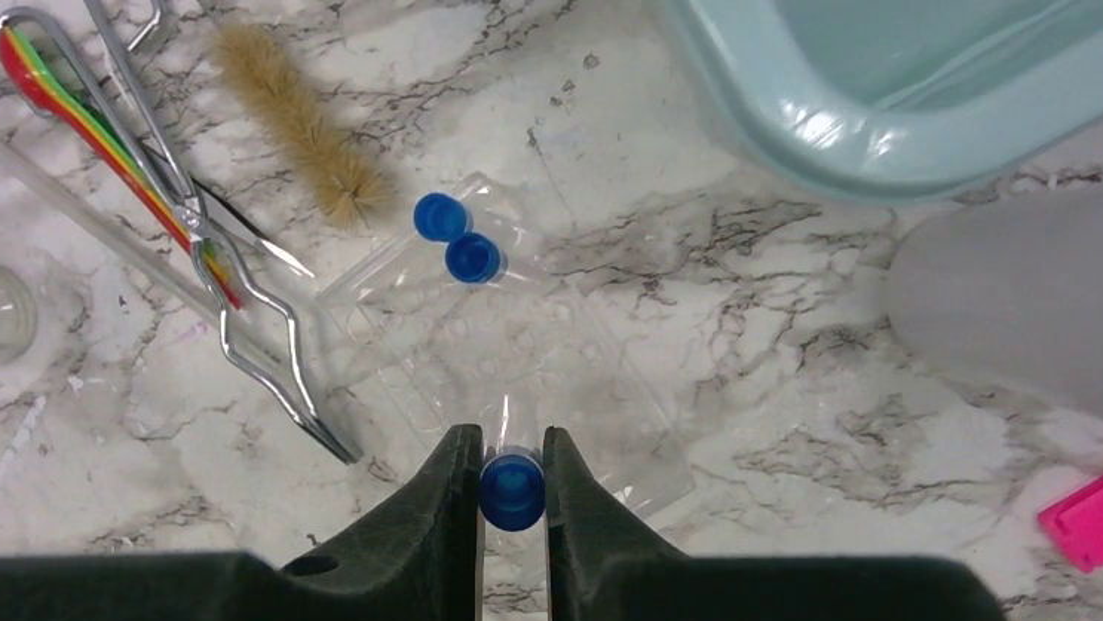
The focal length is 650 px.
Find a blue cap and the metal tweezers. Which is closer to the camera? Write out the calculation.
Blue cap: pixel (509, 498), depth: about 12.2 cm
Metal tweezers: pixel (169, 179), depth: about 26.8 cm
Depths: 12.2 < 26.8
Closer to the camera: blue cap
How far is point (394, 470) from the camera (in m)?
0.275
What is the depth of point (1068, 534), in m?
0.236
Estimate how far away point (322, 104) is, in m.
0.255
